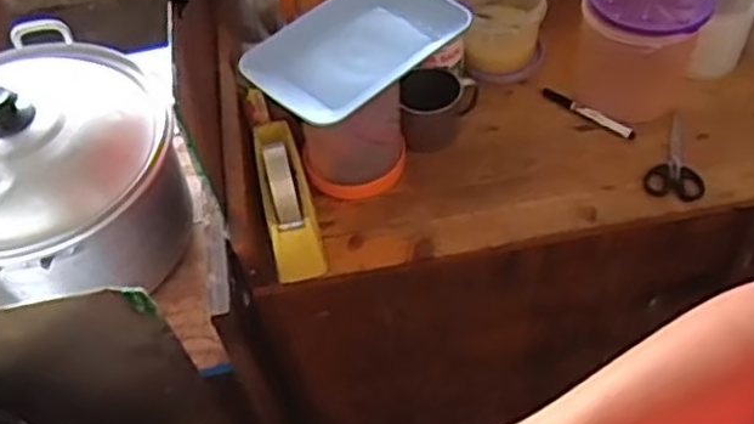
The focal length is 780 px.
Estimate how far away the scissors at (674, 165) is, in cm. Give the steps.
Opposite edges: (677, 115), (677, 198)
Actual span across the view ≈ 10.0 cm
Span in the image = 198 - 115 = 83 px
Distance from the camera = focal length · actual span / span in the image = 780 · 10.0 / 83 = 94.0 cm
